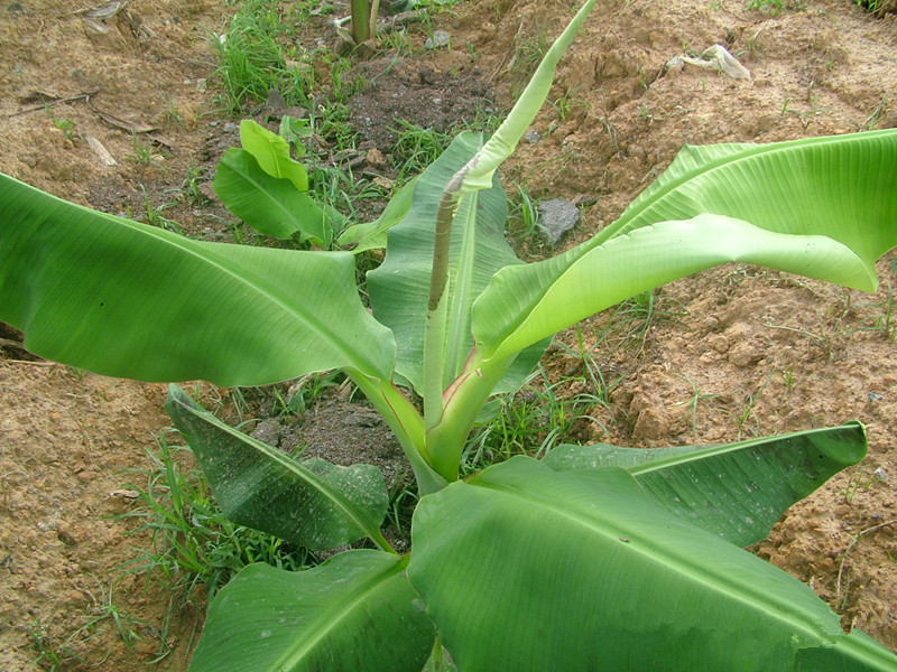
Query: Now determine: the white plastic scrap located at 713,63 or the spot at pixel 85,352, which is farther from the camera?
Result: the white plastic scrap located at 713,63
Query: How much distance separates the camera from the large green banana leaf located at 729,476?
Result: 1.40 m
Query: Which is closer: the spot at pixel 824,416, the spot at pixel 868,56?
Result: the spot at pixel 824,416
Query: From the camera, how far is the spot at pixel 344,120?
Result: 2.64 m
